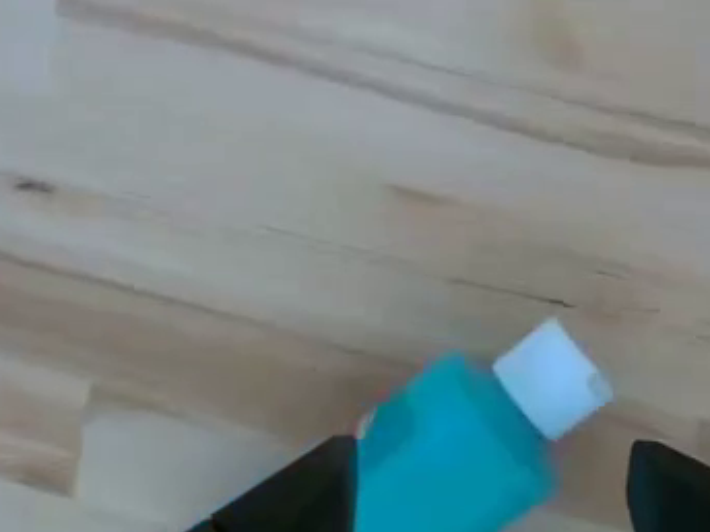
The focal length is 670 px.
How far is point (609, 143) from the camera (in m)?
0.199
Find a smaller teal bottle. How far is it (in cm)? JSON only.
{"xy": [457, 473], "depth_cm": 18.5}
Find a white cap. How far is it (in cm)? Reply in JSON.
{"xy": [552, 380], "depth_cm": 20.9}
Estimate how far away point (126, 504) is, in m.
0.235
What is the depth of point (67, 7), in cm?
20.3
